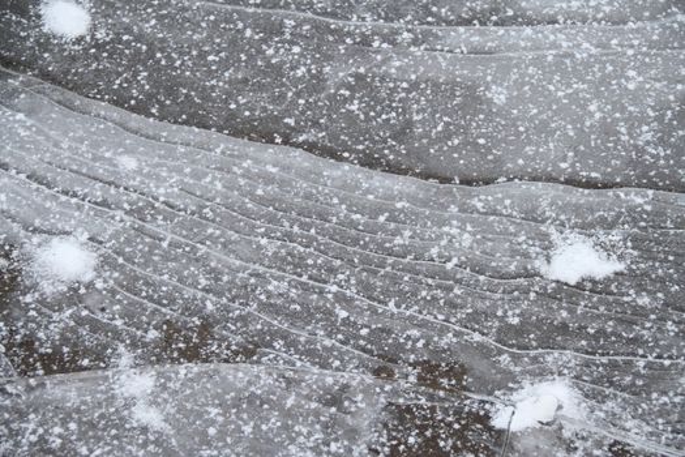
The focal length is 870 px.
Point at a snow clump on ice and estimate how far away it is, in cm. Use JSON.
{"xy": [538, 406], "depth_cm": 76.6}
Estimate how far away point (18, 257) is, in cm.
82.7
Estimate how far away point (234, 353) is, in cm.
79.7
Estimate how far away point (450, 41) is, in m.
0.876
